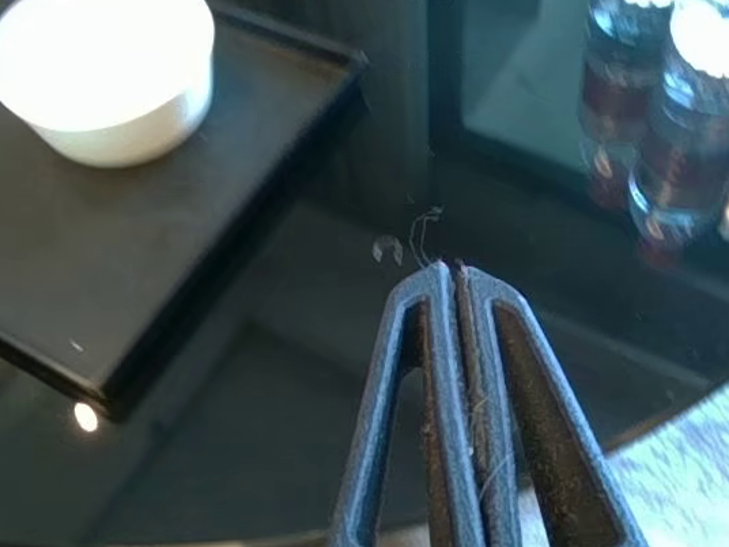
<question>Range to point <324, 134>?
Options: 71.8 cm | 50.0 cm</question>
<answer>50.0 cm</answer>
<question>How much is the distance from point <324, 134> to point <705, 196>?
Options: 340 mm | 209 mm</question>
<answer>209 mm</answer>
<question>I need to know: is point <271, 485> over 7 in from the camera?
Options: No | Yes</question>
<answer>Yes</answer>
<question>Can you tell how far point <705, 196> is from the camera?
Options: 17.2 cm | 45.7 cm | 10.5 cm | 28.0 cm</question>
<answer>45.7 cm</answer>
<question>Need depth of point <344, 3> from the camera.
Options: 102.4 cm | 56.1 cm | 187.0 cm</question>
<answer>56.1 cm</answer>
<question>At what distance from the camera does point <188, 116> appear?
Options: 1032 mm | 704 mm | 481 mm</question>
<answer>481 mm</answer>
